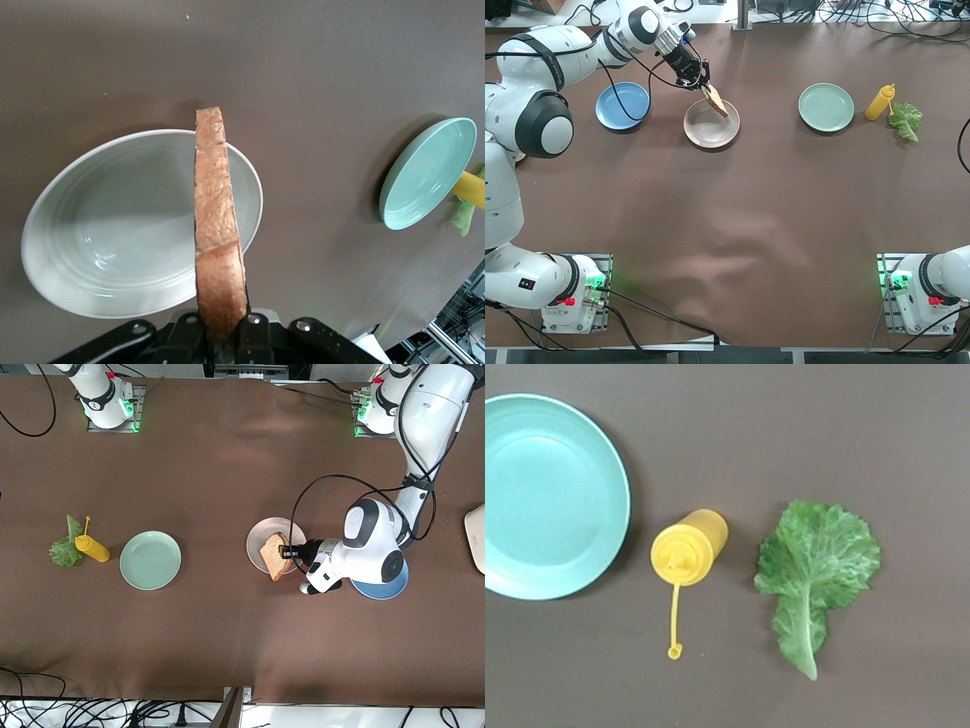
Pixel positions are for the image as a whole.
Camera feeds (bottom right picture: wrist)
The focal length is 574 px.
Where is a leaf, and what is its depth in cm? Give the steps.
Pixel: (818, 558)
Opposite edges: (775, 634), (846, 511)
Apparent size = √((846 − 775)² + (634 − 511)²) = 142 px
True size ≈ 14.2 cm
Depth = focal length × true size / apparent size = 574 × 14.2 / 142 = 57.4 cm
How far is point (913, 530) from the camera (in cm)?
57.8
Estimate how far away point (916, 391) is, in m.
0.555
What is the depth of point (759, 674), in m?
0.604
